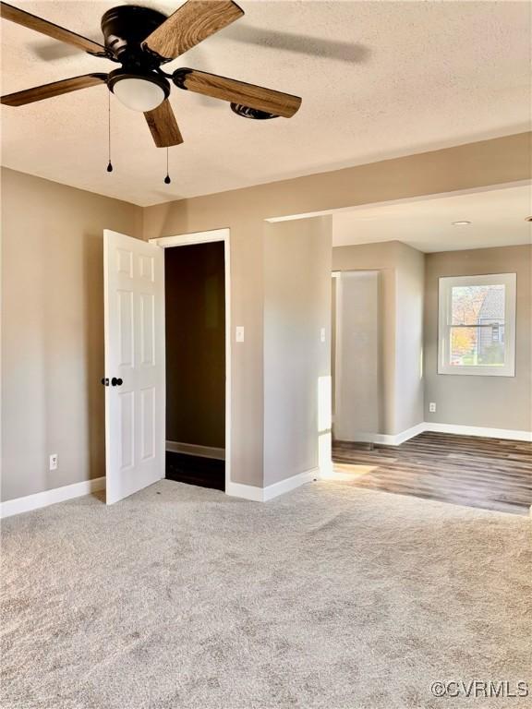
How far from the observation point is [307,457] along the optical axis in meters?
4.46

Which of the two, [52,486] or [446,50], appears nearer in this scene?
[446,50]

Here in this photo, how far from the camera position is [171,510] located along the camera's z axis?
3.71 metres

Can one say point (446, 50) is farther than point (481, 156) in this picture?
No

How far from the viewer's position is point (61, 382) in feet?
13.0

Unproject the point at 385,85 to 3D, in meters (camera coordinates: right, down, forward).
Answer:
(0.55, -1.23, 2.37)

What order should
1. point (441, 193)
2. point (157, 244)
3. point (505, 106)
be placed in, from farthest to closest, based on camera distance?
point (157, 244)
point (441, 193)
point (505, 106)

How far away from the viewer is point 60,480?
156 inches

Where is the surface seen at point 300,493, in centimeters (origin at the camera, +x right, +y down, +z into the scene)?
(27, 110, 410)

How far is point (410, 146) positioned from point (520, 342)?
411 cm

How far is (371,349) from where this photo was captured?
611cm

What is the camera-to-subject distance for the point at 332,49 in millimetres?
2072

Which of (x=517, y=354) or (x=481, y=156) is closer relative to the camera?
(x=481, y=156)

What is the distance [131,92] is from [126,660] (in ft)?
6.88

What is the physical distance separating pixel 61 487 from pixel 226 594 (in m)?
1.99

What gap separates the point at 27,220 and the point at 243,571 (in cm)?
281

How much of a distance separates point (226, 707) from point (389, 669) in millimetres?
629

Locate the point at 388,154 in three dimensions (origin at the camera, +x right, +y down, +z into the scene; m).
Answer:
(0.77, -1.25, 3.25)

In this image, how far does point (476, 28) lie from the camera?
6.30 feet

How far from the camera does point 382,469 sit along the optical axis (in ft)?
16.1

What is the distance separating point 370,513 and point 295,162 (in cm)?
246

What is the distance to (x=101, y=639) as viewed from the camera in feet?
7.04

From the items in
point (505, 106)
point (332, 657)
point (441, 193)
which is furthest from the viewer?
point (441, 193)
